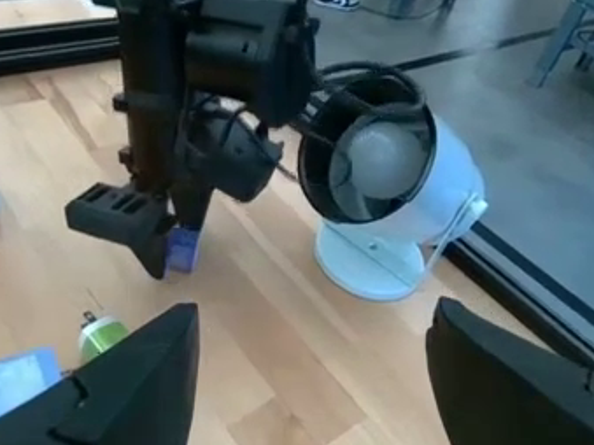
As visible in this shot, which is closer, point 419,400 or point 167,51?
point 167,51

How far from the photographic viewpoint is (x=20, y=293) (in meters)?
0.42

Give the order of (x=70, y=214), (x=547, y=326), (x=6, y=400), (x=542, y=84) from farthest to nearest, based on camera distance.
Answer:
(x=542, y=84), (x=547, y=326), (x=70, y=214), (x=6, y=400)

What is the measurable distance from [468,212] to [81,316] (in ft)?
1.02

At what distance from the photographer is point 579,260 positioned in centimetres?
209.6

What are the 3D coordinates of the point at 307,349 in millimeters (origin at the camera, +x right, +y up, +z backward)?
(7, -100, -449)

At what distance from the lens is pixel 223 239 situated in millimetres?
518

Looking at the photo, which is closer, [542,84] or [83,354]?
[83,354]

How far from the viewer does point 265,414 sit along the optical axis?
1.307 ft

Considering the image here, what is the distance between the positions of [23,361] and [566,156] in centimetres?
272.6

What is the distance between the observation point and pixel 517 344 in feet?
0.28

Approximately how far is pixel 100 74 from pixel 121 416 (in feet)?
2.23

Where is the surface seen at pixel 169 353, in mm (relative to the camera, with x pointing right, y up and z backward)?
(-19, -19, -82)

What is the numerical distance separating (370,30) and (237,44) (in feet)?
10.21

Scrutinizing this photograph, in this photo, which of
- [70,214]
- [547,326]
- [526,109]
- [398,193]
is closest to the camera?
[70,214]

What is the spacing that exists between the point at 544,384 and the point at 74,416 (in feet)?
0.19

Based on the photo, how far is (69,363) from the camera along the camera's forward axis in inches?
15.37

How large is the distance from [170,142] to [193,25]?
0.08m

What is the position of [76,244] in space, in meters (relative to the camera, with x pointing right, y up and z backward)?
(-0.187, -0.018, -0.471)

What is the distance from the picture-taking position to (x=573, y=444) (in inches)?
2.56

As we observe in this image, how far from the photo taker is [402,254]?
1.748 feet

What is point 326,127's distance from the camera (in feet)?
1.47

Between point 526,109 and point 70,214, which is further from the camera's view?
point 526,109
